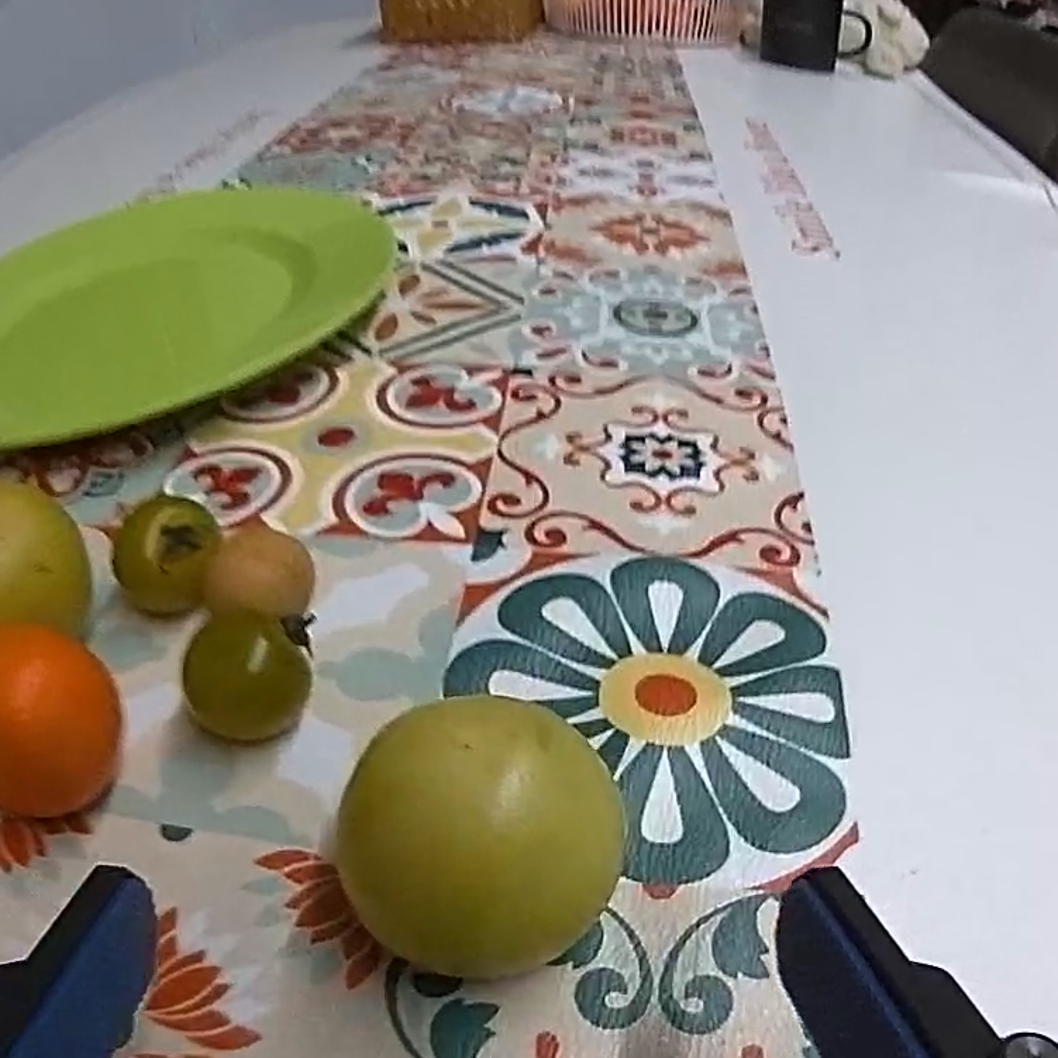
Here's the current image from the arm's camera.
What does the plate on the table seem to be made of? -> Plastic
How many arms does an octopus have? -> Eight
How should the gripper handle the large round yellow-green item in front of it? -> Grip it gently around its sides so it doesn't bruise or roll away.
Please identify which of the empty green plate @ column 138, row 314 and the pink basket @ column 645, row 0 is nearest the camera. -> empty green plate
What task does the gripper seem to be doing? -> Picking up round produce
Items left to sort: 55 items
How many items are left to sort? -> 55 items
